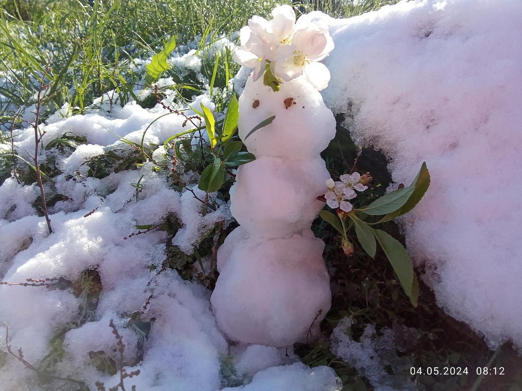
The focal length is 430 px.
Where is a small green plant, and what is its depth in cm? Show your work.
Pixel: (366, 229)
Opposite edges: (344, 176), (418, 295)
Apparent size = √((418 − 344)² + (295 − 176)²) = 140 px
Physical size ≈ 11.0 cm
Distance = focal length × physical size ÷ apparent size = 430 × 11.0 ÷ 140 = 33.8 cm
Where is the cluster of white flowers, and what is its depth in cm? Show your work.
Pixel: (286, 47)
Opposite edges: (240, 36), (326, 55)
Apparent size = √((326 − 240)² + (55 − 36)²) = 88 px
Physical size ≈ 6.9 cm
Distance = focal length × physical size ÷ apparent size = 430 × 6.9 ÷ 88 = 33.7 cm
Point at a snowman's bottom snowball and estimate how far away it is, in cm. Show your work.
Pixel: (273, 290)
Opposite edges: (217, 324), (322, 258)
Apparent size = √((322 − 217)² + (324 − 258)²) = 124 px
Physical size ≈ 11.0 cm
Distance = focal length × physical size ÷ apparent size = 430 × 11.0 ÷ 124 = 38.1 cm
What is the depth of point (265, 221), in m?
0.375
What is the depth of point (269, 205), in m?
0.366
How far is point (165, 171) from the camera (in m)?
0.517
